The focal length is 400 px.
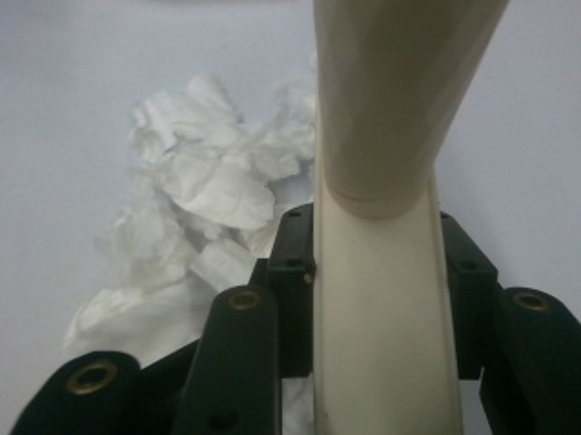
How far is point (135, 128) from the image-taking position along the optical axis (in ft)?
0.62

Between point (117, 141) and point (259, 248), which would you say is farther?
point (117, 141)

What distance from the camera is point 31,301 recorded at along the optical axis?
6.09 inches

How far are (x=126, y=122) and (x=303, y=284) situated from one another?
0.481 ft

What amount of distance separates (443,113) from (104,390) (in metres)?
0.07

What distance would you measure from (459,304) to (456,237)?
1.8 cm

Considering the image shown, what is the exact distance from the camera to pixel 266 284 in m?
0.08

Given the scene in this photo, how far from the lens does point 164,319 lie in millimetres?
137

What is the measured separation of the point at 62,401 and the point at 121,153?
144 millimetres

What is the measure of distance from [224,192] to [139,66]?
0.09 metres

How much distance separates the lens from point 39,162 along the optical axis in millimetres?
179

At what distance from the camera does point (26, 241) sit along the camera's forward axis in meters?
0.16

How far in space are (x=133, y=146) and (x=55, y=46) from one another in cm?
7.3

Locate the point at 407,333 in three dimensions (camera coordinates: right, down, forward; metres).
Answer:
(0.022, 0.022, 0.074)

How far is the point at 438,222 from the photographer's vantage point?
0.09m

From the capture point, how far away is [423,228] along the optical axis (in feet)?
0.28

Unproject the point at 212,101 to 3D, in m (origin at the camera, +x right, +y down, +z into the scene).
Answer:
(-0.038, -0.057, 0.197)

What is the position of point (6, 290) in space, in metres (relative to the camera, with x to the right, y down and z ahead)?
(-0.105, 0.027, 0.156)

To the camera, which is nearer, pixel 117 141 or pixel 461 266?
pixel 461 266

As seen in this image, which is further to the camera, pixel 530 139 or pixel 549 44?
pixel 549 44

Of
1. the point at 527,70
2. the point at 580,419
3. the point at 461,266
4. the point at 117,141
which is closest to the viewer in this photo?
the point at 580,419

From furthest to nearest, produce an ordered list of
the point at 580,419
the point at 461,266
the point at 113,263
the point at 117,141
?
the point at 117,141
the point at 113,263
the point at 461,266
the point at 580,419

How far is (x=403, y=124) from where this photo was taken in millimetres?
60
